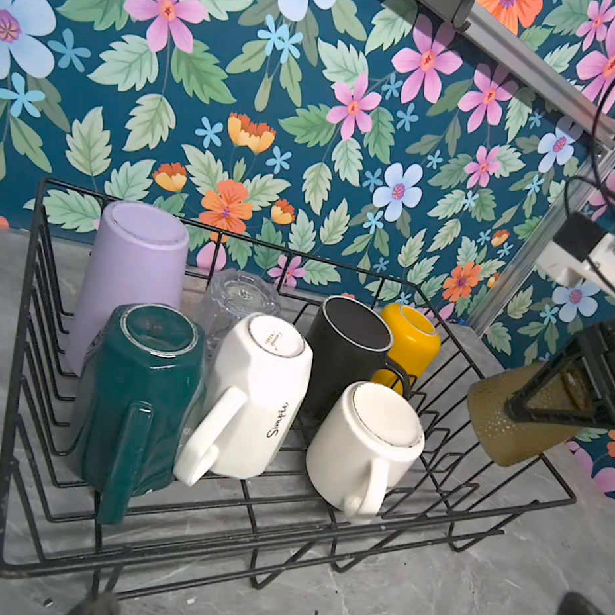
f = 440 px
Operator: Check this for me: is the dark green mug at pixel (x=144, y=359) wider than 100 mm?
Robot: No.
Operator: To put the dark green mug at pixel (x=144, y=359) where the glossy black mug at pixel (x=351, y=337) is, should it go right or left in the photo?
Robot: right
Operator: To reach where the glossy black mug at pixel (x=351, y=337) sits, must the dark green mug at pixel (x=144, y=359) move closer to the camera or farther from the camera?
Robot: farther
Operator: Taking the white mug at pixel (x=369, y=442) as the reference point, is the dark green mug at pixel (x=144, y=359) to the right or to the left in the picture?
Robot: left
Operator: With the lilac tumbler at pixel (x=135, y=271) as the goal, is the required motion of the white mug at pixel (x=369, y=442) to the left or to the right in the image?
Robot: left
